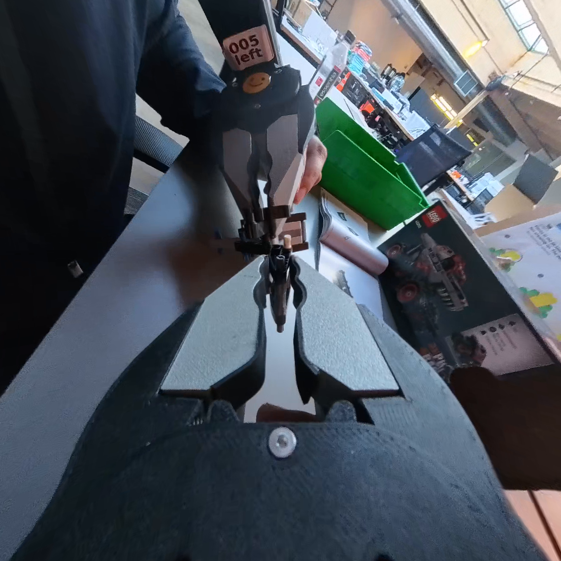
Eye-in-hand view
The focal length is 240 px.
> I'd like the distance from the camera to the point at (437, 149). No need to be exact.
152 centimetres.
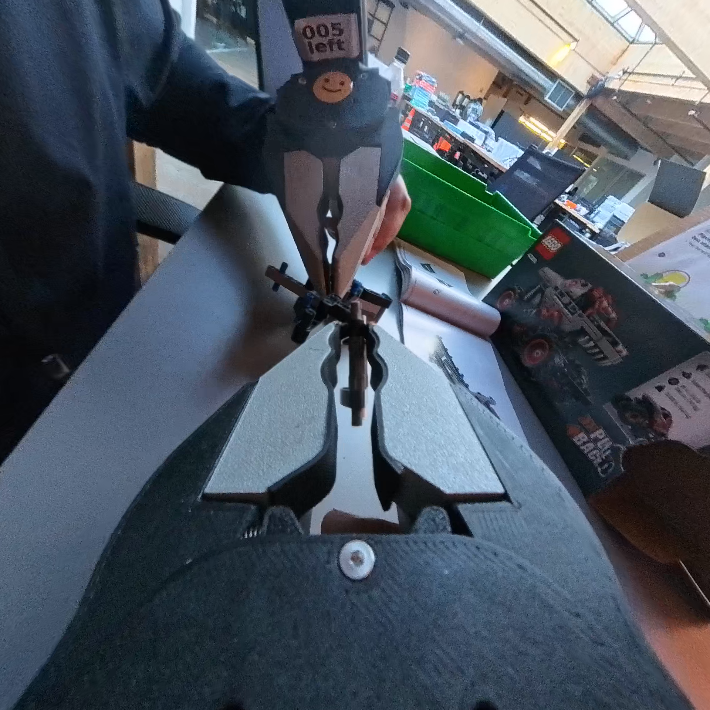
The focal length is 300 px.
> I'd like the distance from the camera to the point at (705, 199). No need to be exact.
488 centimetres.
